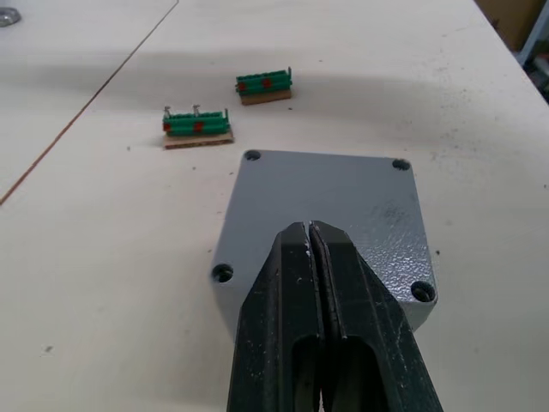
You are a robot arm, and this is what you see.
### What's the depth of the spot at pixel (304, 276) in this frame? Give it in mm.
68 millimetres.

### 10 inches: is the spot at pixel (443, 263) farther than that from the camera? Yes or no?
No.

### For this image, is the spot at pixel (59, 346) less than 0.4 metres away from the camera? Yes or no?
Yes.

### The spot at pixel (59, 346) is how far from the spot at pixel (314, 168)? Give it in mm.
145 millimetres.

